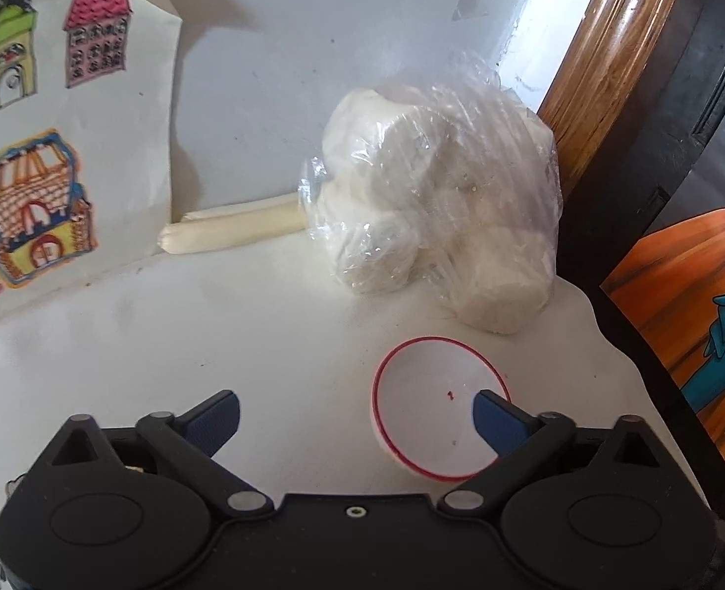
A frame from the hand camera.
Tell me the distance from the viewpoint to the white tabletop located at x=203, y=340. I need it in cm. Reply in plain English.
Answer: The estimated depth of the white tabletop located at x=203, y=340 from the camera is 21.9 centimeters.
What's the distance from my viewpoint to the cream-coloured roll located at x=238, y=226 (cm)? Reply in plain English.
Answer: Relative to the camera, the cream-coloured roll located at x=238, y=226 sits at a depth of 26.3 centimeters.
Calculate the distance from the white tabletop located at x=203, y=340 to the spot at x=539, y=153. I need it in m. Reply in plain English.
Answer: The 3D distance between the white tabletop located at x=203, y=340 and the spot at x=539, y=153 comes to 0.267 meters.
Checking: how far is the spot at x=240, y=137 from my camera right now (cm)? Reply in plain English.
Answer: From the lens, the spot at x=240, y=137 is about 23.6 centimeters away.
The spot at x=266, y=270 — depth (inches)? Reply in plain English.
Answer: From where the picture was taken, the spot at x=266, y=270 is about 10.5 inches away.
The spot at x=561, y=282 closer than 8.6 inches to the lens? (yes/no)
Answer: No.
